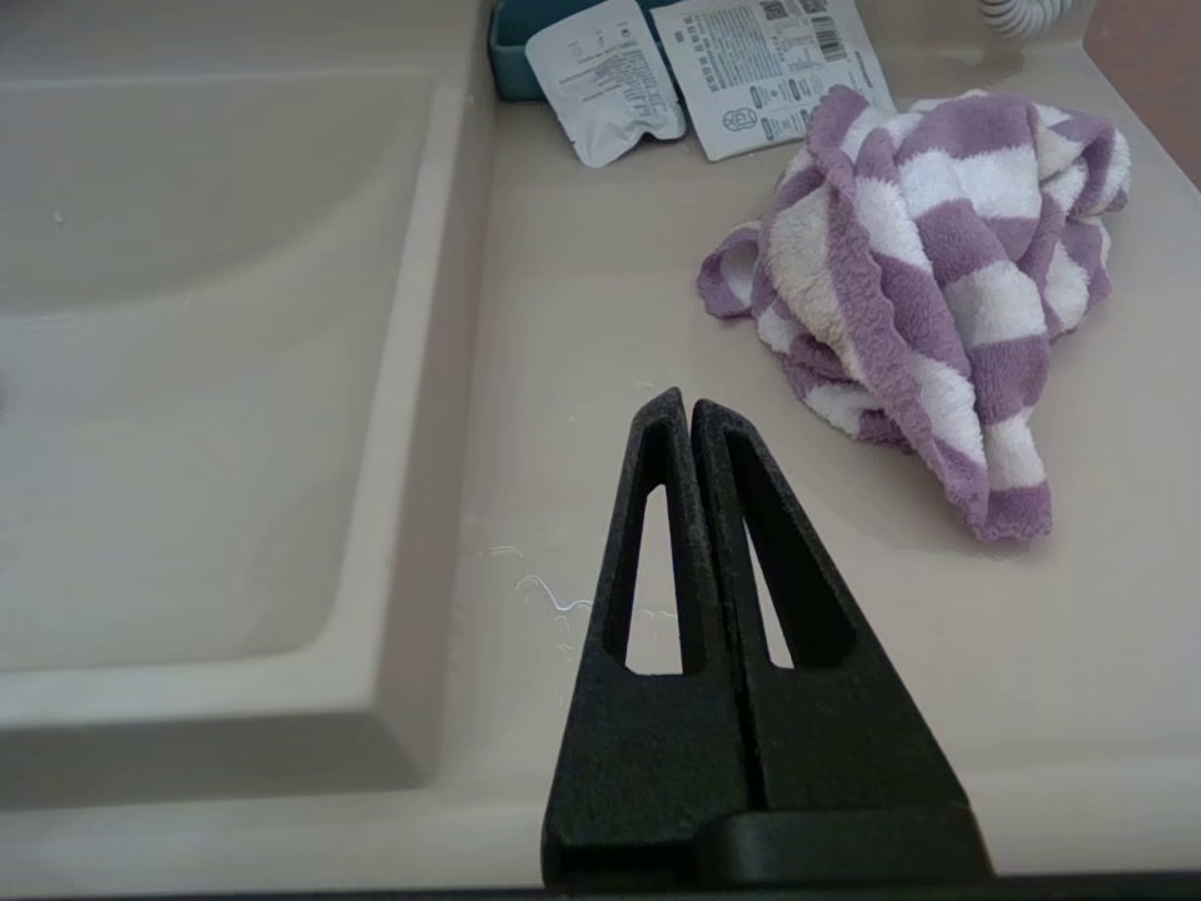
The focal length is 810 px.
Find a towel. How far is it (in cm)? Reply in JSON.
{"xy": [923, 299], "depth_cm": 27.3}
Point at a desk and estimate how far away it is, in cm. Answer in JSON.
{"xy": [1149, 651], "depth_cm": 26.4}
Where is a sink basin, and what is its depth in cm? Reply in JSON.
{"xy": [145, 412], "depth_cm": 39.7}
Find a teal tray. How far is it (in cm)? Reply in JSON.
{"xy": [517, 58], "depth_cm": 43.3}
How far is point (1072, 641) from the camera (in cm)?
26.7
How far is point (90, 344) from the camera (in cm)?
44.3
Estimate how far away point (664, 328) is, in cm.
36.1
